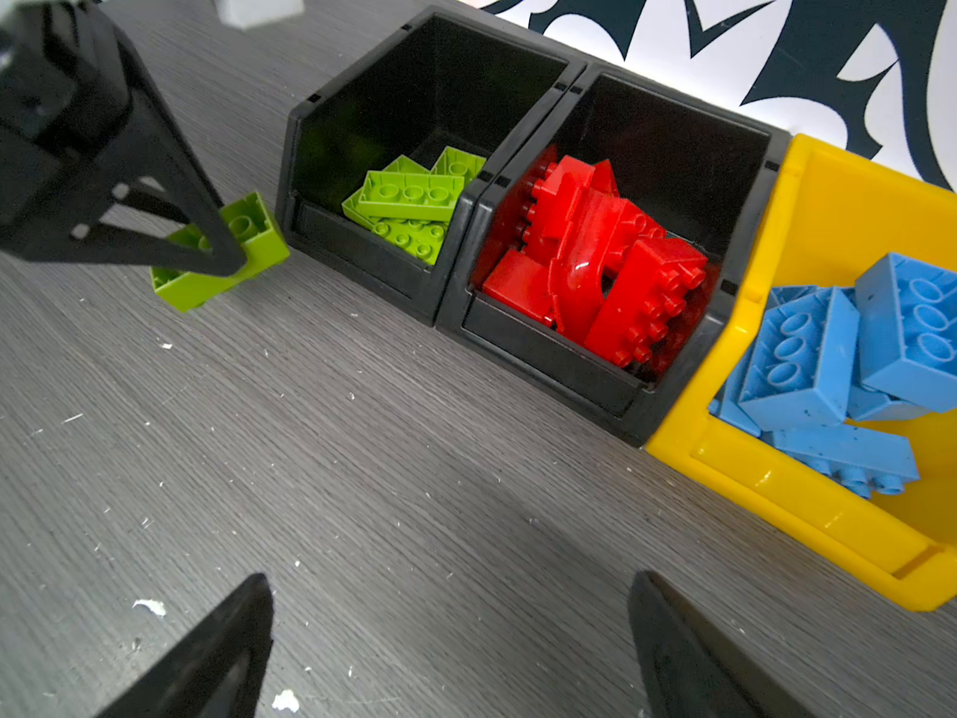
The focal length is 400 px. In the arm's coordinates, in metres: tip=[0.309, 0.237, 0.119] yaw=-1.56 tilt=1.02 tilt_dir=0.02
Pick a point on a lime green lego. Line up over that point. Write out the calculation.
Lime green lego: at (187, 290)
Spot straight below the gripper: (466, 608)
Offset right in the picture ~ -0.141 m
Offset up in the picture ~ 0.127 m
Picture right, in the arm's axes = (cos(yaw), sin(yaw)) = (cos(-1.56), sin(-1.56)) = (0.011, -1.000)
Picture up, in the arm's axes = (-sin(yaw), cos(yaw)) = (1.000, 0.011)
Move = offset right * picture right + offset up * picture up = -0.141 * (0.011, -1.000) + 0.127 * (1.000, 0.011) = (0.125, 0.142) m
Target = tip + move = (0.309, 0.237) + (0.125, 0.142) = (0.434, 0.379) m
Length of the move = sqrt(0.125**2 + 0.142**2) = 0.189 m
Lined up already (within 0.02 m)? 0.189 >= 0.02, so no
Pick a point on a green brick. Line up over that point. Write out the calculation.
Green brick: at (398, 195)
Spot straight below the gripper: (466, 608)
Offset right in the picture ~ -0.043 m
Offset up in the picture ~ 0.204 m
Picture right, in the arm's axes = (cos(yaw), sin(yaw)) = (cos(-1.56), sin(-1.56)) = (0.011, -1.000)
Picture up, in the arm's axes = (-sin(yaw), cos(yaw)) = (1.000, 0.011)
Move = offset right * picture right + offset up * picture up = -0.043 * (0.011, -1.000) + 0.204 * (1.000, 0.011) = (0.204, 0.045) m
Target = tip + move = (0.309, 0.237) + (0.204, 0.045) = (0.513, 0.282) m
Length of the move = sqrt(0.204**2 + 0.045**2) = 0.209 m
Lined up already (within 0.02 m)? 0.209 >= 0.02, so no
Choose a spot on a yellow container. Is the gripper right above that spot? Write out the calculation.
Yellow container: at (920, 542)
Spot straight below the gripper: (466, 608)
Offset right in the picture ~ 0.175 m
Offset up in the picture ~ 0.021 m
Picture right, in the arm's axes = (cos(yaw), sin(yaw)) = (cos(-1.56), sin(-1.56)) = (0.011, -1.000)
Picture up, in the arm's axes = (-sin(yaw), cos(yaw)) = (1.000, 0.011)
Move = offset right * picture right + offset up * picture up = 0.175 * (0.011, -1.000) + 0.021 * (1.000, 0.011) = (0.023, -0.175) m
Target = tip + move = (0.309, 0.237) + (0.023, -0.175) = (0.332, 0.062) m
Length of the move = sqrt(0.023**2 + (-0.175)**2) = 0.177 m
Lined up (within 0.02 m)? 0.177 >= 0.02, so no
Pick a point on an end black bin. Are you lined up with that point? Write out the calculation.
End black bin: at (697, 158)
Spot straight below the gripper: (466, 608)
Offset right in the picture ~ 0.141 m
Offset up in the picture ~ 0.222 m
Picture right, in the arm's axes = (cos(yaw), sin(yaw)) = (cos(-1.56), sin(-1.56)) = (0.011, -1.000)
Picture up, in the arm's axes = (-sin(yaw), cos(yaw)) = (1.000, 0.011)
Move = offset right * picture right + offset up * picture up = 0.141 * (0.011, -1.000) + 0.222 * (1.000, 0.011) = (0.224, -0.139) m
Target = tip + move = (0.309, 0.237) + (0.224, -0.139) = (0.533, 0.098) m
Length of the move = sqrt(0.224**2 + (-0.139)**2) = 0.264 m
Lined up (within 0.02 m)? 0.264 >= 0.02, so no
